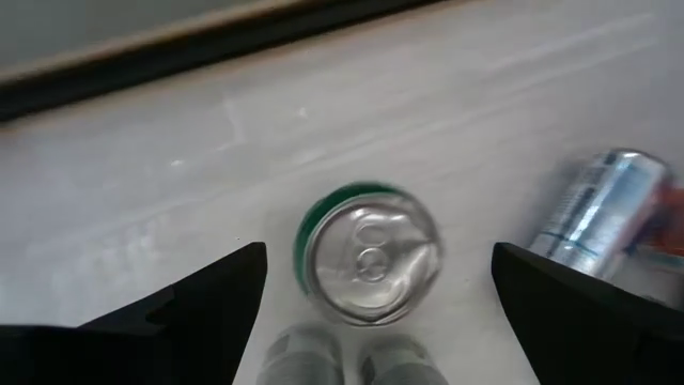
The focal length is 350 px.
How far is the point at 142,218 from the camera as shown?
238 mm

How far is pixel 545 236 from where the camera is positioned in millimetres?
238

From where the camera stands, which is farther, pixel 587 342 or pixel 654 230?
pixel 654 230

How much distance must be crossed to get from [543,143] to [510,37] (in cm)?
8.5

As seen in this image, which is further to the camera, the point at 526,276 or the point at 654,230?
the point at 654,230

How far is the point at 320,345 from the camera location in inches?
9.29

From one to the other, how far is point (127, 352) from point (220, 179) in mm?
203

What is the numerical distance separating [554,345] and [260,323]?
20.4 cm

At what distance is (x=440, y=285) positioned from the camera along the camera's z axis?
0.254 metres

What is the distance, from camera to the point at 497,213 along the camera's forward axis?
0.259 m

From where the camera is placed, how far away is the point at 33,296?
233 millimetres

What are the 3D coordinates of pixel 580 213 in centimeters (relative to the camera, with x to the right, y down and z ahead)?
(15.7, 1.2, 22.8)

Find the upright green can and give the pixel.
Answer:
[368,255]

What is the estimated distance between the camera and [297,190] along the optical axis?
0.806 feet

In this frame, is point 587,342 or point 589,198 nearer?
point 587,342

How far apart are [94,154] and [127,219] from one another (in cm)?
5.0

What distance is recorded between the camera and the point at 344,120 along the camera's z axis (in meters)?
0.249

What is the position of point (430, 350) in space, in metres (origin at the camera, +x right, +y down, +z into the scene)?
(0.062, 0.113, 0.252)
